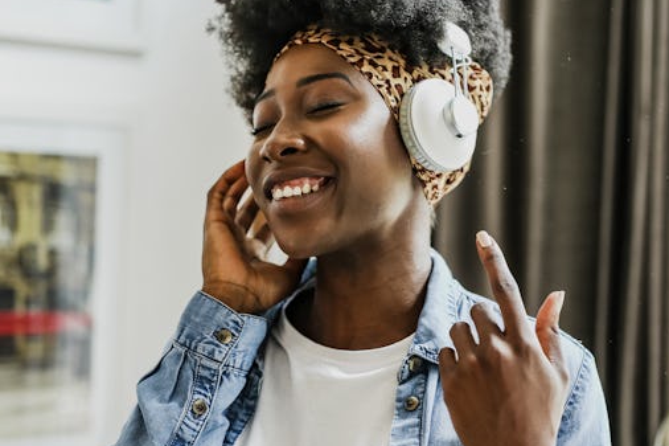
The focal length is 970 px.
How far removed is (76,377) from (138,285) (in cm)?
20

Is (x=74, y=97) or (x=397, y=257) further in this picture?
(x=74, y=97)

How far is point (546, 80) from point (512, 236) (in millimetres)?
242

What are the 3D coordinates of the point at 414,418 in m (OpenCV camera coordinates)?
(0.08, 0.20, 0.97)

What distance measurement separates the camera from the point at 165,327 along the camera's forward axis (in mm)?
1789

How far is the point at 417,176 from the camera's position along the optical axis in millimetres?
1044

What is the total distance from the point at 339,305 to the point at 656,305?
44cm

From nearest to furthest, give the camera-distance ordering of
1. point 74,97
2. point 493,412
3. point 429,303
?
point 493,412
point 429,303
point 74,97

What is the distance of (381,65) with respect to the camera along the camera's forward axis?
1022 mm

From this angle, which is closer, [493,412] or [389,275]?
[493,412]

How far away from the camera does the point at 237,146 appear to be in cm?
186

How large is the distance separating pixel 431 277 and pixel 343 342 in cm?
12

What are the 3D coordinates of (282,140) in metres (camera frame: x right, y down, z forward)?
(-0.05, -0.08, 1.00)

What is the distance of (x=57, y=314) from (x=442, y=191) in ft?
2.85

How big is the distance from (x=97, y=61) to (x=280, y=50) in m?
0.69

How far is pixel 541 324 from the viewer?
0.88 metres

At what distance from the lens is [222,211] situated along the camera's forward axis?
1.20m

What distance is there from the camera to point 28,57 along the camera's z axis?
5.37ft

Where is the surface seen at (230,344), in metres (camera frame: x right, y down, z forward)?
(-0.12, 0.13, 1.08)

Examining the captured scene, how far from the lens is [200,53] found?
1809 millimetres

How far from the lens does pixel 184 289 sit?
5.93ft

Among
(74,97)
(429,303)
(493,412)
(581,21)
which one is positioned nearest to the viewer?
(493,412)

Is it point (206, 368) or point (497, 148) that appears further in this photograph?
point (497, 148)
